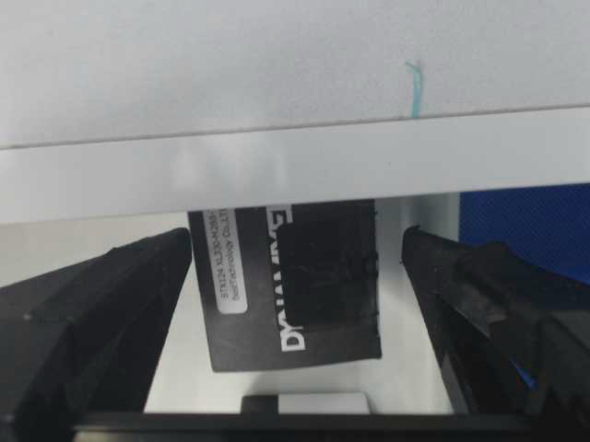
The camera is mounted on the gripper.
Question: At what distance from the camera does point [304, 420] appear (millimetres)? Tell me briefly.
Answer: 73 millimetres, roughly.

Question: distance camera point [206, 29]
Answer in millimetres. Tell me briefly.
Answer: It's 107 millimetres away.

Question: In this photo, does point [21, 118] lie less than 90 millimetres from the point the shot was taken from?
Answer: no

Question: Estimate how far point [183, 171] lies from point [356, 259] in the physical scene. Answer in millimetres. Tell me briefly.
Answer: About 55 millimetres apart.

Question: Determine whether point [102, 34] is located at a distance greater than 50 millimetres from the camera.
Answer: yes

Question: Estimate depth: point [504, 124]. Answer in millimetres. Tell me briefly.
Answer: Close to 109 millimetres.

